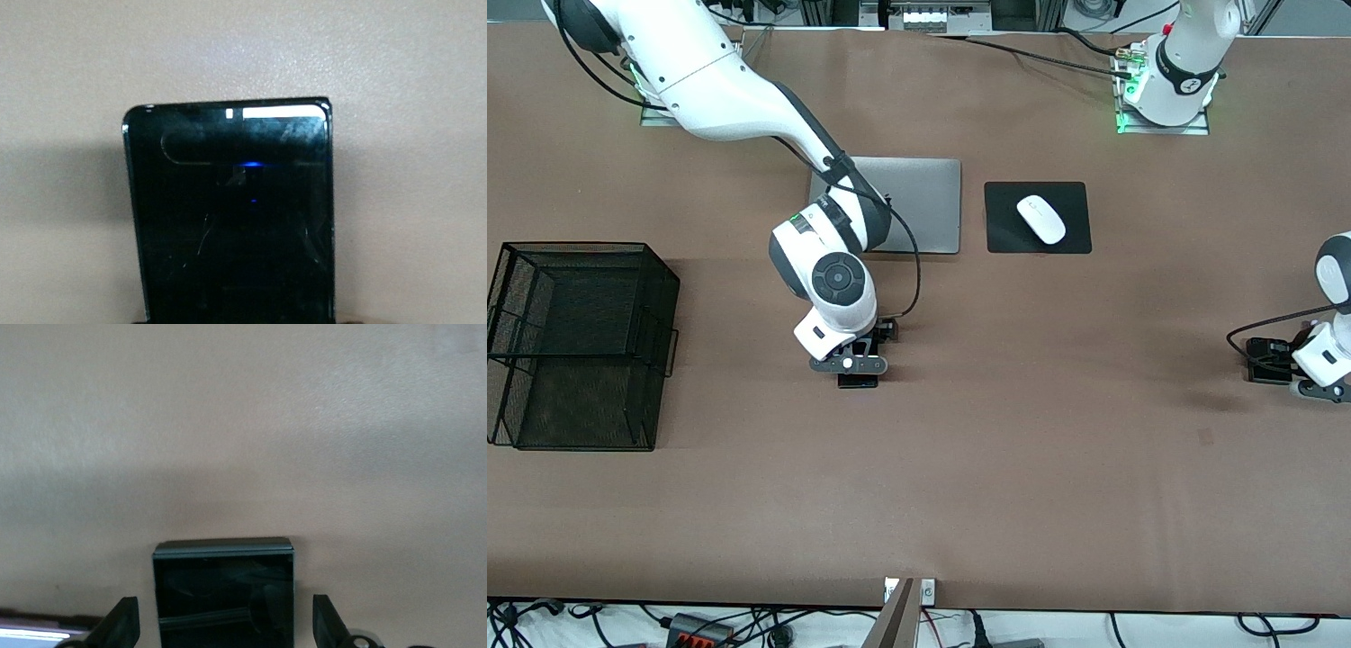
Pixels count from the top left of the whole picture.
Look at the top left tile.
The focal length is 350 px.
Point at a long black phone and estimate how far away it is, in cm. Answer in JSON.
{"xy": [234, 249], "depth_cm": 12.2}
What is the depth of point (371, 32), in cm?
12.4
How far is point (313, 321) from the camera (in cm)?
12.7
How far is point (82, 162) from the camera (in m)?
0.129
